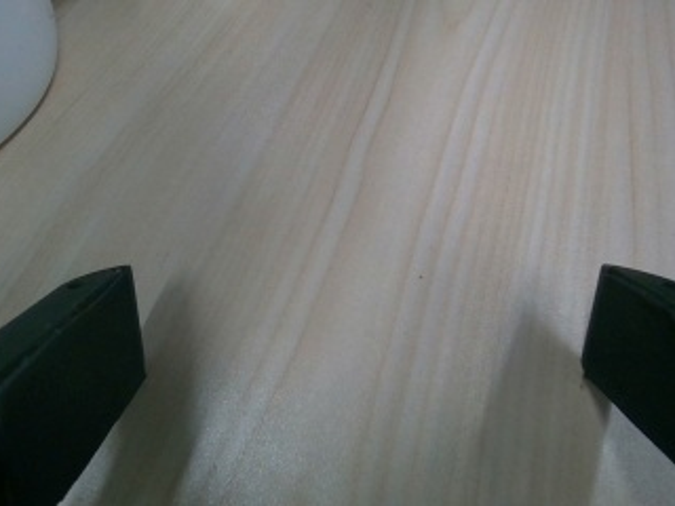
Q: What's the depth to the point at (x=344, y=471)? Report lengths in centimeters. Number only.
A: 8.6
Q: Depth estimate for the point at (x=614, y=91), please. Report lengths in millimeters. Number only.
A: 136
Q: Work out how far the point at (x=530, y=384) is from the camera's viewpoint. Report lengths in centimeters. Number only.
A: 9.6
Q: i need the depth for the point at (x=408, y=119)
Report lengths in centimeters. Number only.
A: 12.7
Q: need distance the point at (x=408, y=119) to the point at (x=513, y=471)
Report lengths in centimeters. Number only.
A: 8.9
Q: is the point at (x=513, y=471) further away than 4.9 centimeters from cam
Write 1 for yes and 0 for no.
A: 1
